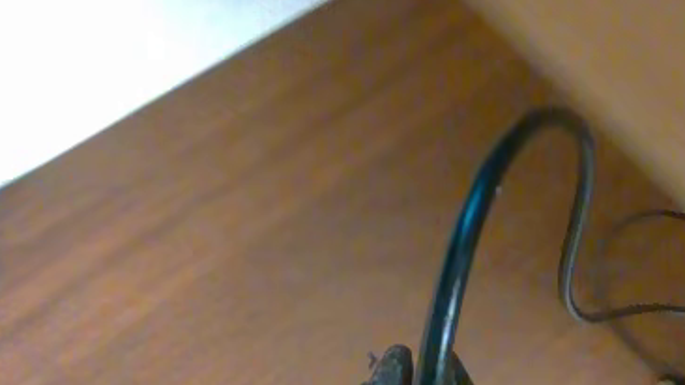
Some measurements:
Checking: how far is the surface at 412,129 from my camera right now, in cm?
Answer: It's about 48cm away.
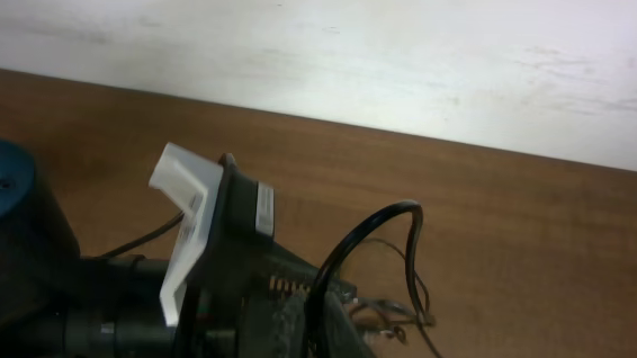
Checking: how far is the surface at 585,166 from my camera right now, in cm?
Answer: It's about 57cm away.
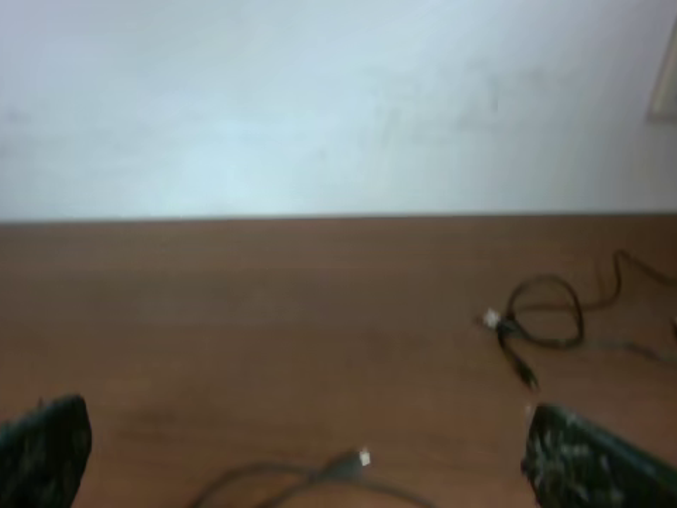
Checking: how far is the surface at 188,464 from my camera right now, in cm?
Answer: It's about 36cm away.
